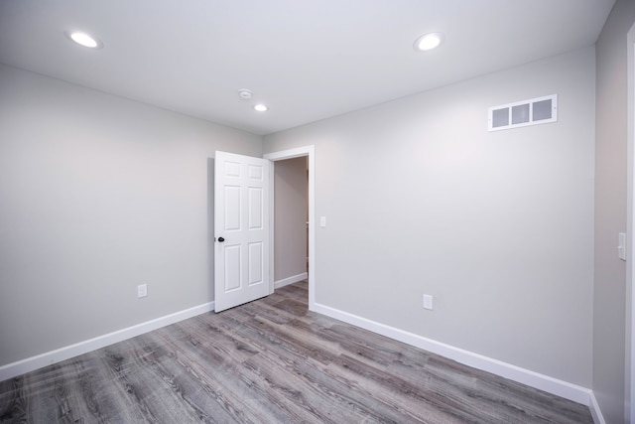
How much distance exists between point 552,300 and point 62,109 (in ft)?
13.8

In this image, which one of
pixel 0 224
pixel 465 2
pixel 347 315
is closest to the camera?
pixel 465 2

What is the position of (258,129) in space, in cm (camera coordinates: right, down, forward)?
(-83, -116, 360)

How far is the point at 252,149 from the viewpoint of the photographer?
12.4 ft

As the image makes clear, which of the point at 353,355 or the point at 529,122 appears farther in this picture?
the point at 353,355

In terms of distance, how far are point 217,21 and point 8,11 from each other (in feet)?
3.74

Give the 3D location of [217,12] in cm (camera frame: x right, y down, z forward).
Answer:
(-56, -113, 144)

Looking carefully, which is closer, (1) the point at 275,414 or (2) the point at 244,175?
(1) the point at 275,414

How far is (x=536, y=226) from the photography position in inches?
73.7

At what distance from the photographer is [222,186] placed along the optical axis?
3.20 metres

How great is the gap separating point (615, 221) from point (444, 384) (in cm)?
150

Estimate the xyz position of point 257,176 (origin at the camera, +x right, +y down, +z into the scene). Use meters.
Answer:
(-0.85, -0.51, 3.61)

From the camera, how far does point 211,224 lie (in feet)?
10.8

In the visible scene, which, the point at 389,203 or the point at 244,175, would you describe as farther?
the point at 244,175

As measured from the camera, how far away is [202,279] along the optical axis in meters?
3.20

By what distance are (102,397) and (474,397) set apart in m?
2.61

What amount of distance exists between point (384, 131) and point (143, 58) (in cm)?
215

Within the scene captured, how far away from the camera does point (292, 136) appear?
3508 mm

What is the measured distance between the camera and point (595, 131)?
1671mm

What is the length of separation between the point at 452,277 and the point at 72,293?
11.1 ft

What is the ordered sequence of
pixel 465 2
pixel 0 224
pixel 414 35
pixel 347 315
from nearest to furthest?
1. pixel 465 2
2. pixel 414 35
3. pixel 0 224
4. pixel 347 315

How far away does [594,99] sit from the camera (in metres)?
1.68

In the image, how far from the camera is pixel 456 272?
2225 mm
